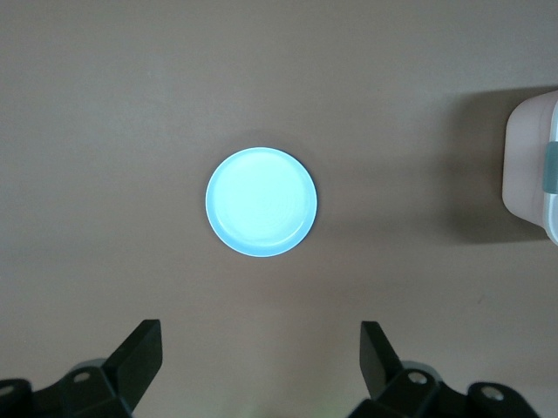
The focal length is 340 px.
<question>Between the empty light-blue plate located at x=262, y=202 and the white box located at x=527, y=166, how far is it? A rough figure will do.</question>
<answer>approximately 16 inches</answer>
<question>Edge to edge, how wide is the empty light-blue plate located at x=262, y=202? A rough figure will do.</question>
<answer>approximately 7 inches</answer>
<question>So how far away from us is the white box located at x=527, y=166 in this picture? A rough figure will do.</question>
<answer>approximately 19 inches</answer>
